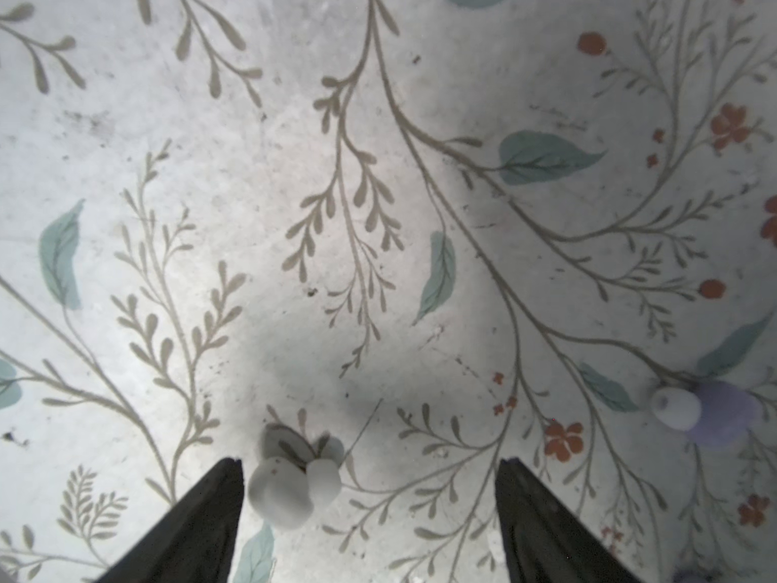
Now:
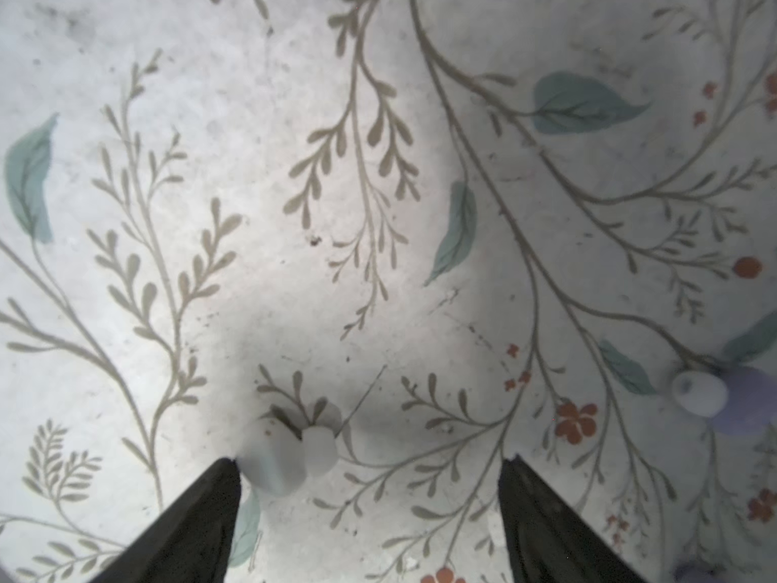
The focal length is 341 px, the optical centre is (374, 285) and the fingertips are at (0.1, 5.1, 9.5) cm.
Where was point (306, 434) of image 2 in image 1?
[310, 467]
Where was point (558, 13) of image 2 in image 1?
[516, 82]
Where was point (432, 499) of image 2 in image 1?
[433, 520]
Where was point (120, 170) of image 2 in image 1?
[138, 243]
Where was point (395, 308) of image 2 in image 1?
[388, 347]
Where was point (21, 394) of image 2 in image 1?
[55, 444]
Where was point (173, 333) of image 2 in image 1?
[189, 381]
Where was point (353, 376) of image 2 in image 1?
[352, 410]
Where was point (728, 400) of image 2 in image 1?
[702, 413]
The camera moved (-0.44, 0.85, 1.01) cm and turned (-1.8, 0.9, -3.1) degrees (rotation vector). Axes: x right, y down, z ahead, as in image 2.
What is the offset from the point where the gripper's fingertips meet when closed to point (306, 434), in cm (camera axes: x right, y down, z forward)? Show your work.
Match in image 1: (310, 467)
Lens distortion: small, but non-square pixels can throw off triangulation
Estimated depth ~ 10.1 cm
Right of the camera ~ -2.0 cm
Down from the camera ~ 4.1 cm
Offset = (right, down, depth) - fingertips = (-2.0, 4.1, 10.1) - (0.1, 5.1, 9.5) = (-2.1, -1.0, 0.6) cm
Between the fingers? maybe
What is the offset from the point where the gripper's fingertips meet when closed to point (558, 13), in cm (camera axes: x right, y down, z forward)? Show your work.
Match in image 1: (516, 82)
Lens distortion: small
With the camera's turn undone = (516, 82) rotated by (1.8, -0.9, 3.1) degrees = (524, 77)
Shift in y = 77 - 13 = 64 px
Pixels from centre = 77 - 285 = -208 px
Depth = (focal length * move down - pixels from centre * move ahead) / shift = (341 * 0.85 - (-208) * 1.01) / 64 = (289.85 - (-210.08)) / 64 = 499.93 / 64 = 7.8 cm
Right of the camera ~ 4.2 cm
Down from the camera ~ -5.8 cm
Offset = (right, down, depth) - fingertips = (4.2, -5.8, 7.8) - (0.1, 5.1, 9.5) = (4.1, -10.9, -1.7) cm
Between the fingers? no
